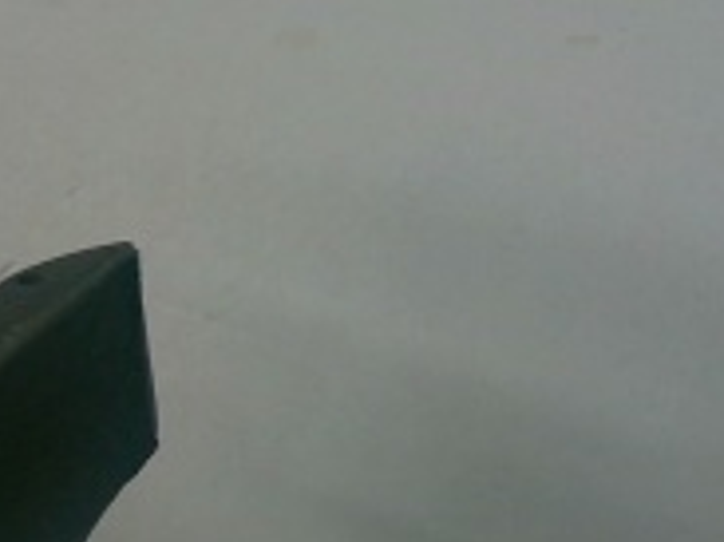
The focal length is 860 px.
The point at [314, 251] — depth? I need it in inches.
Answer:
5.9 inches
From the viewpoint of this shot, is the point at [587, 536] under 8 inches away? True or false?
Answer:
True
At what distance from the camera does the point at [567, 180] appear? I need it in inches.
Answer:
5.7 inches
